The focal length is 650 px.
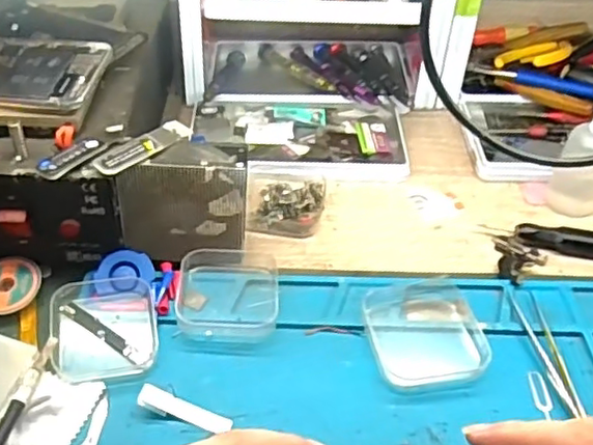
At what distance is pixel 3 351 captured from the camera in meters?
0.362

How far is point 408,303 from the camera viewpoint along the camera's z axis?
424 mm

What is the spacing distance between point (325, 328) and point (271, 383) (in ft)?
0.165

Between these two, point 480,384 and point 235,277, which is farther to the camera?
point 235,277

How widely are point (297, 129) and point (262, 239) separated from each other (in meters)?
0.131

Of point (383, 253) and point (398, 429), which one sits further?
point (383, 253)

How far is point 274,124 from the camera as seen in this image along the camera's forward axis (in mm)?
561

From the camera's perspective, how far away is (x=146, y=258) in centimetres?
41.5

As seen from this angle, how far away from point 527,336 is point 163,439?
0.721ft

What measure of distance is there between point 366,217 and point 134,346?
19.9 cm

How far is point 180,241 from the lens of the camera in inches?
16.61

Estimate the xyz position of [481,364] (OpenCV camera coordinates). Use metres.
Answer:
(0.103, 0.080, 0.390)

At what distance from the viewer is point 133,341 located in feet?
1.254

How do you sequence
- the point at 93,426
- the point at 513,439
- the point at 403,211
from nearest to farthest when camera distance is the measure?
the point at 513,439, the point at 93,426, the point at 403,211

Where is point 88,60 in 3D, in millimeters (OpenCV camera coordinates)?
(-135, -106, 410)

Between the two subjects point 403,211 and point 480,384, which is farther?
point 403,211

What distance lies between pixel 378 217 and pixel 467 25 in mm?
177

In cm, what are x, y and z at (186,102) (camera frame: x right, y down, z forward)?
(-9.9, -10.8, 57.5)

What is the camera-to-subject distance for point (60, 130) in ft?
1.267

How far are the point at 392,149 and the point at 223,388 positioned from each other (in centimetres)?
26.1

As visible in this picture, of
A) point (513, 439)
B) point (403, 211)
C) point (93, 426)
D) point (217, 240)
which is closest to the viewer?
point (513, 439)

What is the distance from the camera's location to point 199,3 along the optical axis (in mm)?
515

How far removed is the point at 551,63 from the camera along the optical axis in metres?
0.566
